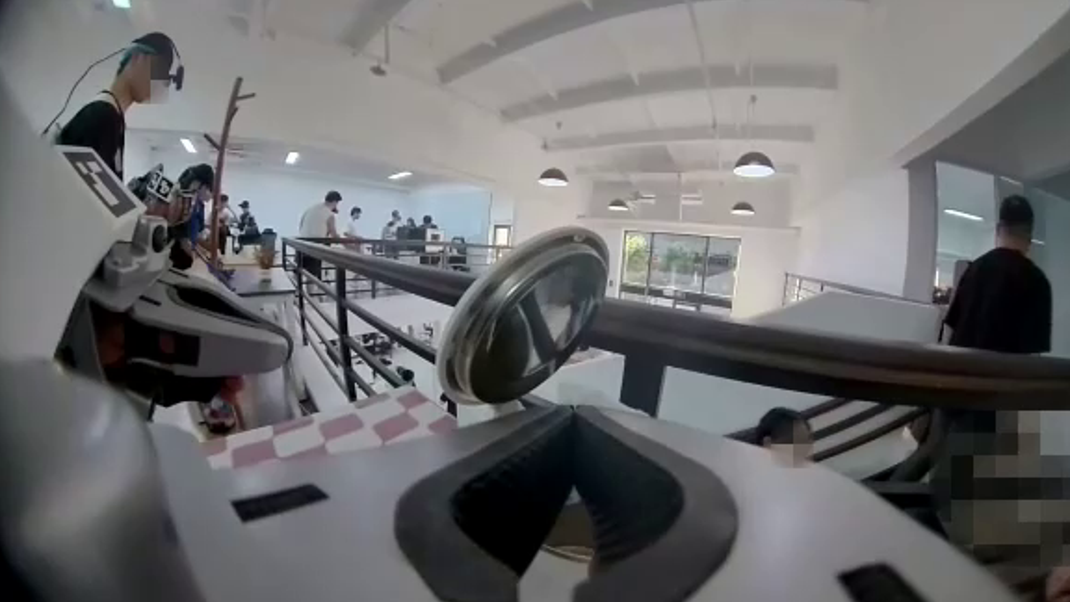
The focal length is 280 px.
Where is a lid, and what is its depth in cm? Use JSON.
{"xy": [522, 313], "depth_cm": 13.9}
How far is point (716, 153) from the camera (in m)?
5.035
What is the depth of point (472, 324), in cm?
12.1
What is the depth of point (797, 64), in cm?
246.5
